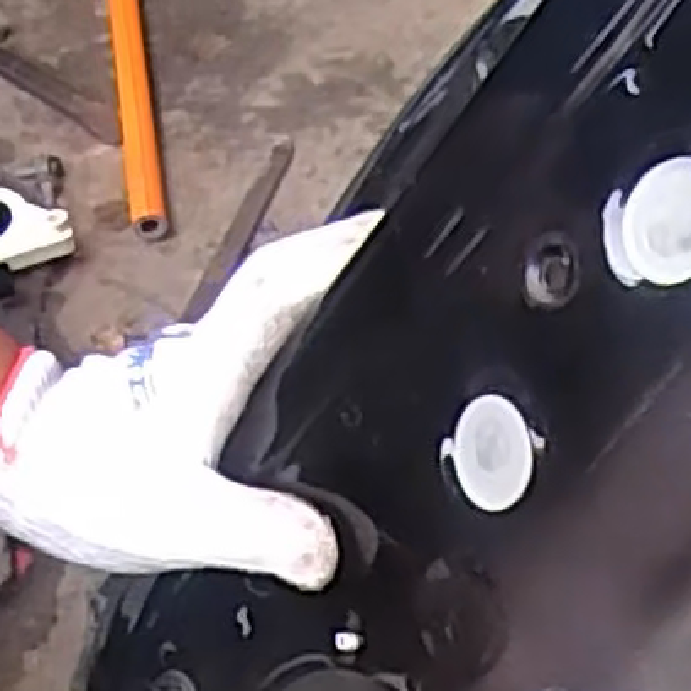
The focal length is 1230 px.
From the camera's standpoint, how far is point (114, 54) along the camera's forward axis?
0.952m

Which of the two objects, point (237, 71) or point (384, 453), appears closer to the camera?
point (384, 453)

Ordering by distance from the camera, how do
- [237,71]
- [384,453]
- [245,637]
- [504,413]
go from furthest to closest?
[237,71] > [245,637] > [384,453] > [504,413]

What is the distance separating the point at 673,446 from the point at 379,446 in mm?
106

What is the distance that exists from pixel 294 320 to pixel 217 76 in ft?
1.872

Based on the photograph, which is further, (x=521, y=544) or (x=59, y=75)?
(x=59, y=75)

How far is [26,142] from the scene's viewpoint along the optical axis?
36.51 inches

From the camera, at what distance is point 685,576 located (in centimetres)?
31.0

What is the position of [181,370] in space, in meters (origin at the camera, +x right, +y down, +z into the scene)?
(-0.056, 0.009, 0.416)

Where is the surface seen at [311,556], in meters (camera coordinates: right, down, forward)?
(-0.011, 0.067, 0.391)

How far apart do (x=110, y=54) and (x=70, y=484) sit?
0.608 meters

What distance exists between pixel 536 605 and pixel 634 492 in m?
0.044

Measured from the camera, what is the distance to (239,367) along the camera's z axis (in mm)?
410

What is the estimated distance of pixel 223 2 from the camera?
3.178 feet

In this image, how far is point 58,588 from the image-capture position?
0.709 metres

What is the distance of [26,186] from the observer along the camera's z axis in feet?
2.915

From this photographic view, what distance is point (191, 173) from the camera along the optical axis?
0.895m

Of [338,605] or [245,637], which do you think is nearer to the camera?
[338,605]

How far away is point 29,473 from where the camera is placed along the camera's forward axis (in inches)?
16.57

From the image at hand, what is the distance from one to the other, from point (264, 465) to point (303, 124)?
1.755 feet

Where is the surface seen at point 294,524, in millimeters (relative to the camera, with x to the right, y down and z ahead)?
(-17, 57, 394)

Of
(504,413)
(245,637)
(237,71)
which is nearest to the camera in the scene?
(504,413)

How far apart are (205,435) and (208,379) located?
0.019m
